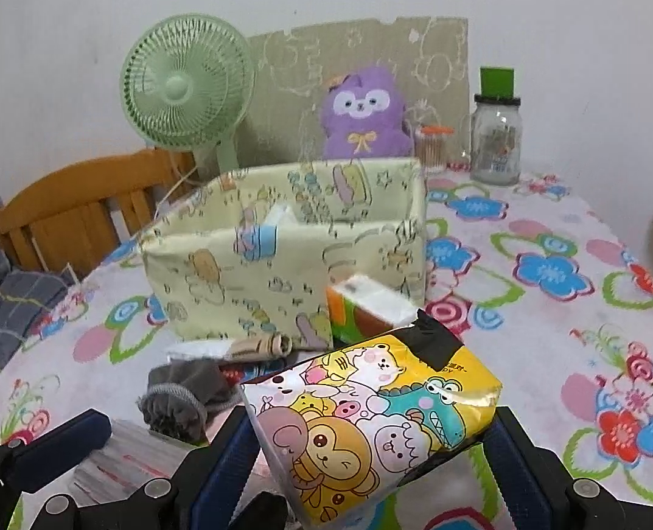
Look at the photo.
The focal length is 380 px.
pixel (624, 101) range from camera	51.1 cm
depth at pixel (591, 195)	62.3 cm
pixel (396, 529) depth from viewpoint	14.5 cm
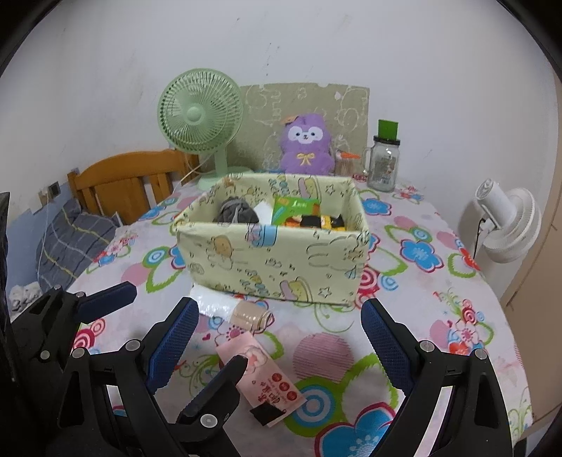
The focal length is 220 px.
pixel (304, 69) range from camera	48.4 cm
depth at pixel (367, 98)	49.8 cm
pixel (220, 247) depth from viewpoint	20.5 cm
